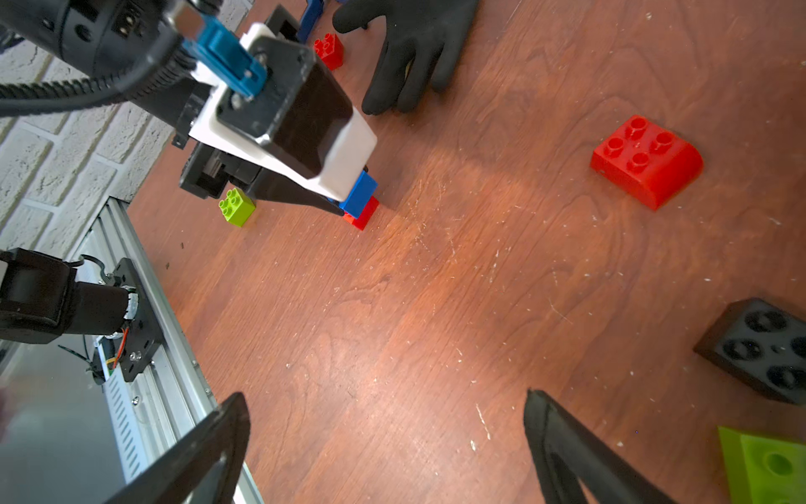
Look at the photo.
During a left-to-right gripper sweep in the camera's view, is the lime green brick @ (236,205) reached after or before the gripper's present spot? before
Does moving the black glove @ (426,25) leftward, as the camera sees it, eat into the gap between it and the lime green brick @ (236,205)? yes
